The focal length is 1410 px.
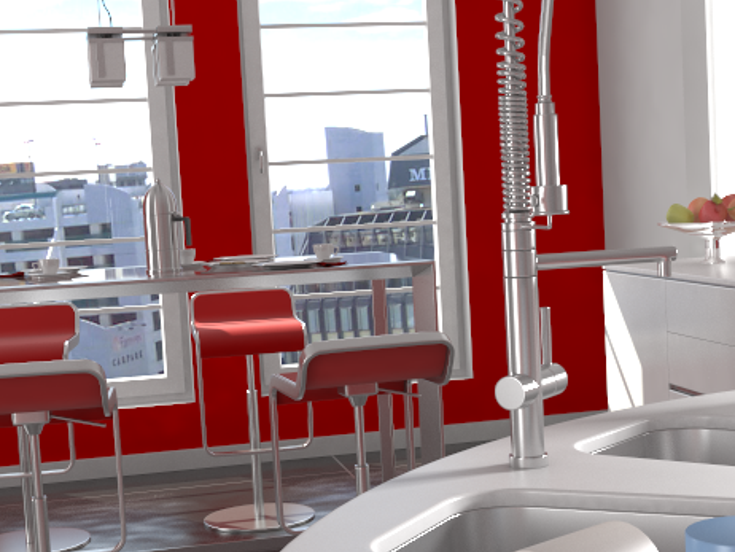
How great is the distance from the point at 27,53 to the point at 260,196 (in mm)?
1182

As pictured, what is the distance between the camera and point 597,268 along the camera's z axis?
22.1ft

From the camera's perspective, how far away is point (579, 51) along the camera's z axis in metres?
6.66

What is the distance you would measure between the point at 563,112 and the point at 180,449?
2371 mm

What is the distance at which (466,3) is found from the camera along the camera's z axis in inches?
257

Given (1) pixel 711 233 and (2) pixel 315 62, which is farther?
(2) pixel 315 62

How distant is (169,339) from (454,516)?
4969mm

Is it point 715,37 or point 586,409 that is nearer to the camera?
point 715,37

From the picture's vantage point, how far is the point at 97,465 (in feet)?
20.6

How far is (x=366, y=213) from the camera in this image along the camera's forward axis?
21.7ft

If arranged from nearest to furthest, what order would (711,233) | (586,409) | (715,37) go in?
1. (711,233)
2. (715,37)
3. (586,409)

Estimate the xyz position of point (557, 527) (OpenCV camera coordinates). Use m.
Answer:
(0.21, 0.28, 1.58)

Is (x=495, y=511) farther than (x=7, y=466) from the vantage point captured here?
No

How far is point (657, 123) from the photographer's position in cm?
604

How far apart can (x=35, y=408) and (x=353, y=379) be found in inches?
30.6

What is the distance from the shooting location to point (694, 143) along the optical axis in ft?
19.0

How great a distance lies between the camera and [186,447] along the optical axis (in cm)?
638

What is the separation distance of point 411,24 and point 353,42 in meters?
0.28

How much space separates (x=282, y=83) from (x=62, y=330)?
5.91 feet

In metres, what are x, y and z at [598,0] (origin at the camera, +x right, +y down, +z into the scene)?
(1.09, -1.29, 6.62)

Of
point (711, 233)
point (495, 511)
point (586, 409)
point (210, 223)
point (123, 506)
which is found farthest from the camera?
point (586, 409)

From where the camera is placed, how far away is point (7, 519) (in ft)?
18.3

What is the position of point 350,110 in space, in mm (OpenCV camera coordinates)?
(-75, -766, 6576)
